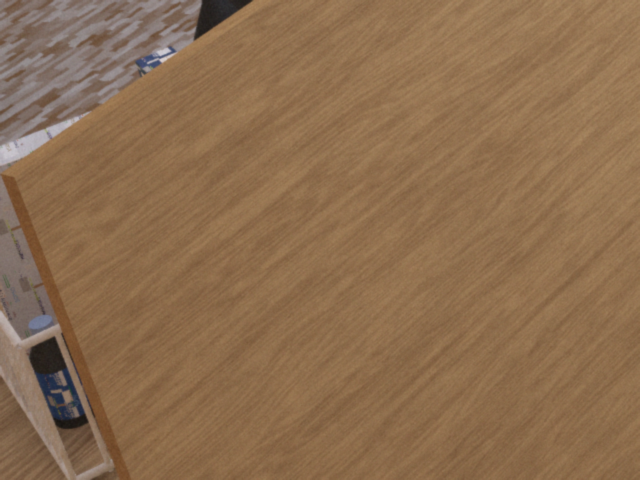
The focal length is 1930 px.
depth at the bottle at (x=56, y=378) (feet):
8
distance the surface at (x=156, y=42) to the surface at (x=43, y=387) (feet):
10
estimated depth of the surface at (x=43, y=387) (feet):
8
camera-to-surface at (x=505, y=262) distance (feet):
7
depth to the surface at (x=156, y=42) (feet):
18
